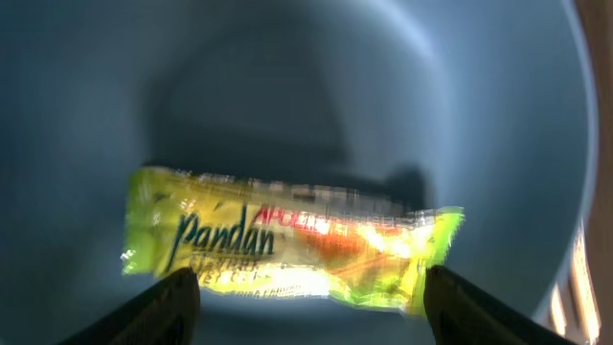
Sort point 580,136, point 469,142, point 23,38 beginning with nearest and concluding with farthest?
point 23,38 → point 580,136 → point 469,142

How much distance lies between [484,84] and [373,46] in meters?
0.049

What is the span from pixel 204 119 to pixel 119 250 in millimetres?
59

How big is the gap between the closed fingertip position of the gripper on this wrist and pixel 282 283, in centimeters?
3.3

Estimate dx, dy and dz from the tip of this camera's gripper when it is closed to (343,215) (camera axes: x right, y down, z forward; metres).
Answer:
(0.015, -0.017, 0.031)

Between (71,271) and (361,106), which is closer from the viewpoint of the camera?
(71,271)

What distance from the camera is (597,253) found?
16.7 centimetres

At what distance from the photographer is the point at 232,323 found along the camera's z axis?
13.0 centimetres

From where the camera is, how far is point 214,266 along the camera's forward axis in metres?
0.120

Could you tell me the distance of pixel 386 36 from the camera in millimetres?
132

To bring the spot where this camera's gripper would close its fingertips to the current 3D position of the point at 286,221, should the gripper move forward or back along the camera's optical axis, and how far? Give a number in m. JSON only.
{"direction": "forward", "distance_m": 0.029}

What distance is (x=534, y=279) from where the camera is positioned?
0.115 m

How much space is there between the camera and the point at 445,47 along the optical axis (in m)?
0.130

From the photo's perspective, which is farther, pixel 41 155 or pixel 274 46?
pixel 274 46

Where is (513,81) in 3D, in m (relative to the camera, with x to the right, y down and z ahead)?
(0.081, -0.036, 0.122)

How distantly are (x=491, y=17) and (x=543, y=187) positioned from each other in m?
0.068

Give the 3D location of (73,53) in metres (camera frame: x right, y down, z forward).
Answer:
(-0.076, -0.039, 0.100)

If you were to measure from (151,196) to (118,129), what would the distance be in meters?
0.028

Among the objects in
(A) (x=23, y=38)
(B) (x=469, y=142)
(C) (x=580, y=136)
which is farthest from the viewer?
(B) (x=469, y=142)

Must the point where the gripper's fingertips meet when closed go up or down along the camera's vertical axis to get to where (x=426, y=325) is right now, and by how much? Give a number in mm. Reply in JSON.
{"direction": "down", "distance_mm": 31}

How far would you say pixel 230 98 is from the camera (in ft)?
0.417

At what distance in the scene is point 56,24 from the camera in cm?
9.4

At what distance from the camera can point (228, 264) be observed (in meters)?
0.121

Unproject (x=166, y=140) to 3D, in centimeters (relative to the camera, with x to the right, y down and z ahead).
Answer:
(-5.7, -1.3, 12.5)

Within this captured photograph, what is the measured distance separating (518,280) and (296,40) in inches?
5.11

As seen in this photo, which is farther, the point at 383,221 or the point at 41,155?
the point at 383,221
